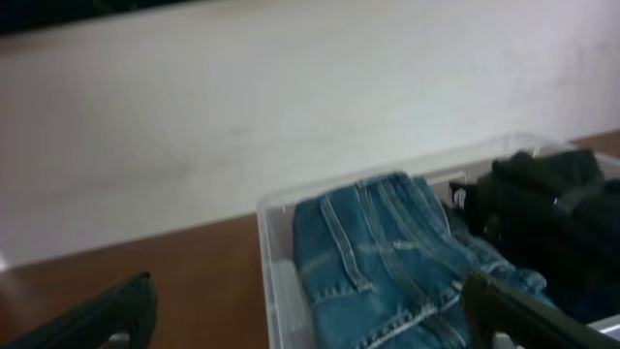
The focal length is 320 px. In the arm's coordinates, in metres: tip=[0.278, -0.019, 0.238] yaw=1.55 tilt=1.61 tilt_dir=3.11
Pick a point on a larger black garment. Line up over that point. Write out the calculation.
Larger black garment: at (541, 206)
Spot straight below the gripper: below the picture
Gap right in the picture ≈ 0.200 m
Gap up in the picture ≈ 0.180 m
Picture right, in the arm's axes = (cos(yaw), sin(yaw)) = (cos(1.55), sin(1.55)) = (0.021, 1.000)
Picture up, in the arm's axes = (-sin(yaw), cos(yaw)) = (-1.000, 0.021)
Move = gap right × picture right + gap up × picture up = 0.200 × (0.021, 1.000) + 0.180 × (-1.000, 0.021) = (-0.176, 0.204) m
Goal = tip + move = (0.278, -0.019) + (-0.176, 0.204) = (0.102, 0.185) m
Distance to move = √((-0.176)² + 0.204²) = 0.269 m
Lined up before moving (within 0.02 m)? 0.269 ≥ 0.02, so no
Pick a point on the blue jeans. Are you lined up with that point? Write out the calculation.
Blue jeans: at (388, 252)
Spot straight below the gripper: below the picture
Gap right in the picture ≈ 0.057 m
Gap up in the picture ≈ 0.189 m
Picture right, in the arm's axes = (cos(yaw), sin(yaw)) = (cos(1.55), sin(1.55)) = (0.021, 1.000)
Picture up, in the arm's axes = (-sin(yaw), cos(yaw)) = (-1.000, 0.021)
Move = gap right × picture right + gap up × picture up = 0.057 × (0.021, 1.000) + 0.189 × (-1.000, 0.021) = (-0.188, 0.061) m
Goal = tip + move = (0.278, -0.019) + (-0.188, 0.061) = (0.090, 0.042) m
Distance to move = √((-0.188)² + 0.061²) = 0.198 m
Lined up (within 0.02 m)? 0.198 ≥ 0.02, so no
